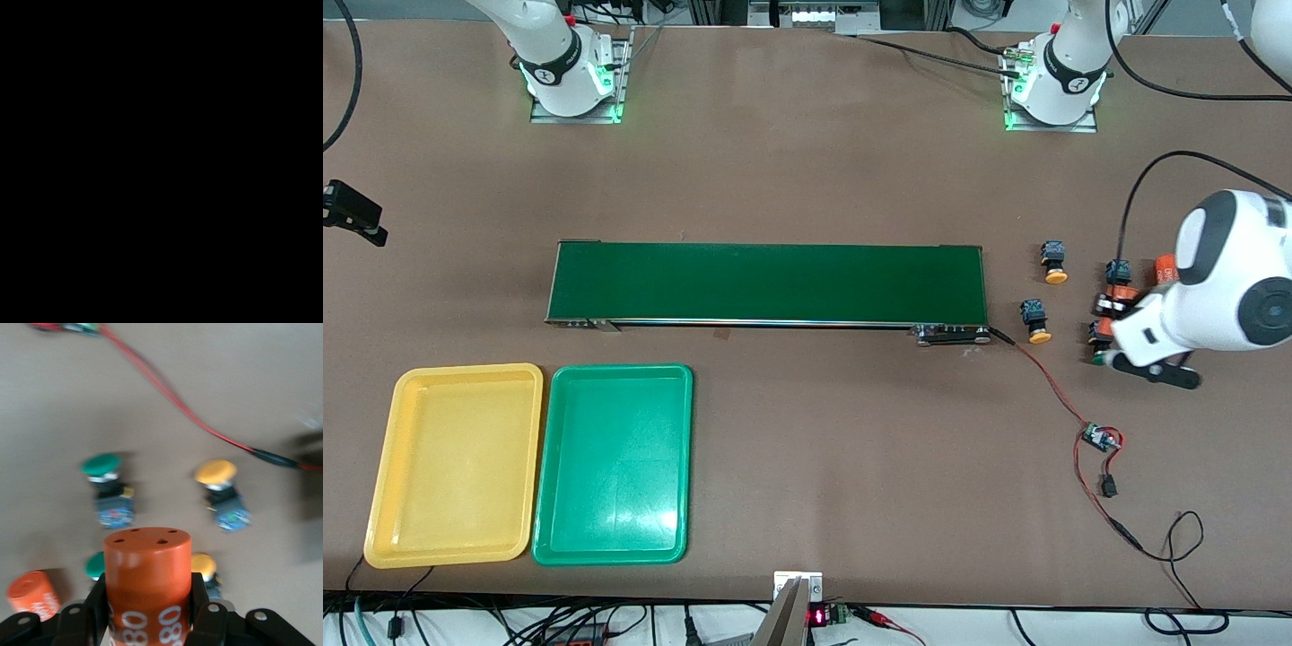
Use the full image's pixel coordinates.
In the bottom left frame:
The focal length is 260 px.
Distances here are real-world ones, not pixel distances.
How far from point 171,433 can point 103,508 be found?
10.7 cm

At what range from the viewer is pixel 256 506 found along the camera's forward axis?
12.38 inches

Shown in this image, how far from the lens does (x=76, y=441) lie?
0.277m

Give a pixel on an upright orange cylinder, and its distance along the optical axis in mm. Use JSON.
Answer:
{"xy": [148, 583], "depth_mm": 117}

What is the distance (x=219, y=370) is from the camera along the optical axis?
25.0 centimetres

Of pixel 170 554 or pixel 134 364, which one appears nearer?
pixel 170 554

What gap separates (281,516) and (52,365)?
0.994 feet

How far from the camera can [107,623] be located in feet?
0.464

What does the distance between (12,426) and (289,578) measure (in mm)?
399

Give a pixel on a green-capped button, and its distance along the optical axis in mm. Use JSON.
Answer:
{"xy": [108, 488], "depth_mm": 273}

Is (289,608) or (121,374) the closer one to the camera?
(121,374)

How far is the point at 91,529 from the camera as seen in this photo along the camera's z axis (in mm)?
325

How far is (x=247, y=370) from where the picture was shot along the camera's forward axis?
0.820 ft

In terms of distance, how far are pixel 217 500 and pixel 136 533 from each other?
0.155 meters

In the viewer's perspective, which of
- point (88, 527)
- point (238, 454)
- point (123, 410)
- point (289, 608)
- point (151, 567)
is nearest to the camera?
point (151, 567)

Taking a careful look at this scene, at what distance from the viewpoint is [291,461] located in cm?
28.5

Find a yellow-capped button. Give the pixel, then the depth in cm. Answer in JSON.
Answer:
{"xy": [220, 492], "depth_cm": 27.5}

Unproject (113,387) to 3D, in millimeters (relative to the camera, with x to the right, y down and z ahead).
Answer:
(-47, -94, 255)

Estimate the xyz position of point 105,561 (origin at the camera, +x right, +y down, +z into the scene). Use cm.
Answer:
(-2.7, 3.8, 12.8)

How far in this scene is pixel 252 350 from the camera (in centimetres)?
24.3
